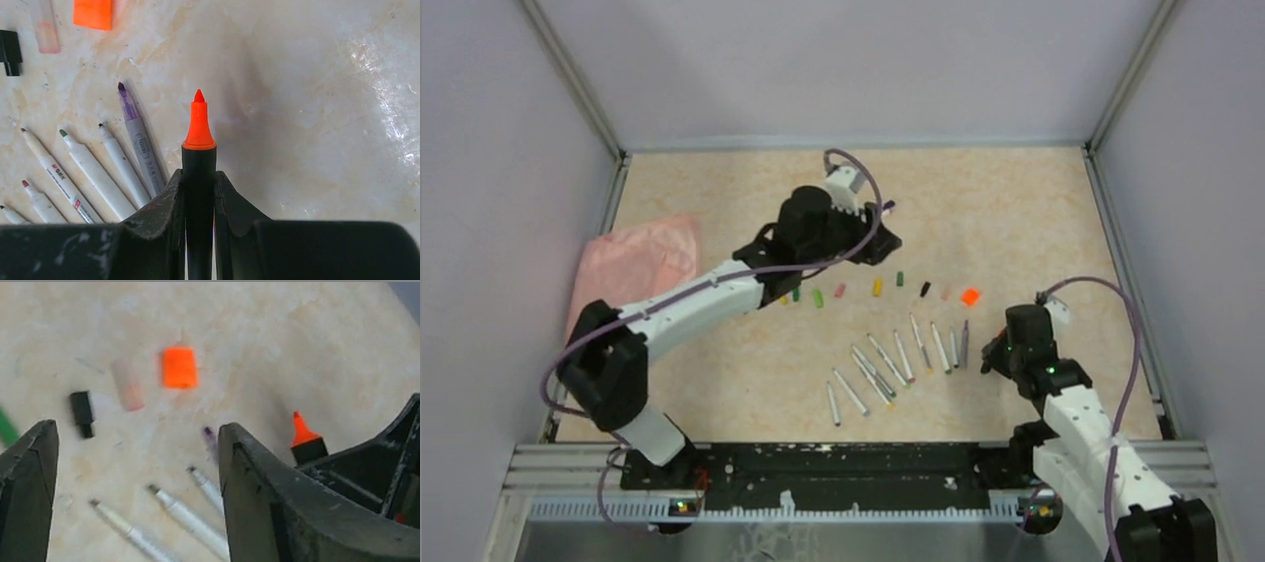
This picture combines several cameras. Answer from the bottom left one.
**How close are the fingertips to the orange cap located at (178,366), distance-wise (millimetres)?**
254 millimetres

